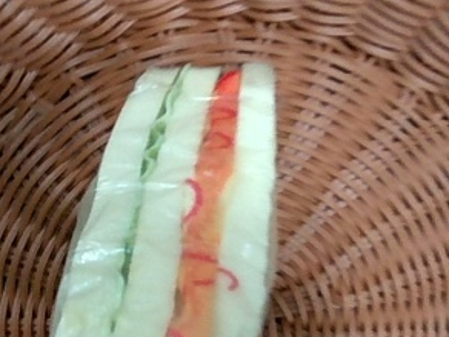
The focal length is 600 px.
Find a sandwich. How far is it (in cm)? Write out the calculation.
Position in the image: (176, 254)
Endpoints: (58, 293), (266, 306)
Apparent size = √((266 − 58)² + (306 − 293)²) = 208 px
True size ≈ 5.2 cm
Depth = focal length × true size ÷ apparent size = 600 × 5.2 ÷ 208 = 15.0 cm
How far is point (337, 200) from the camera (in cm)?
22.2
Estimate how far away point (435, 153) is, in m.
0.219
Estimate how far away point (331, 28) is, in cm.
20.9
